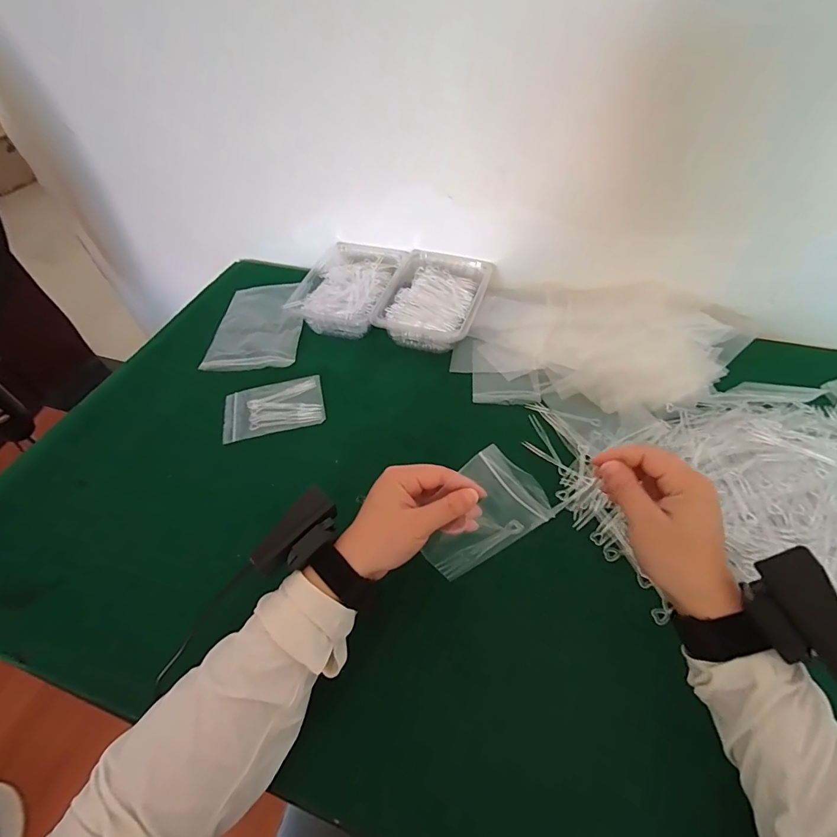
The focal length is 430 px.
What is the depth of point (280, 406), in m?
0.530
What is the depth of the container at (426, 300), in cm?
61.5
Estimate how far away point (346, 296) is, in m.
0.613
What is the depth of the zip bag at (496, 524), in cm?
35.4
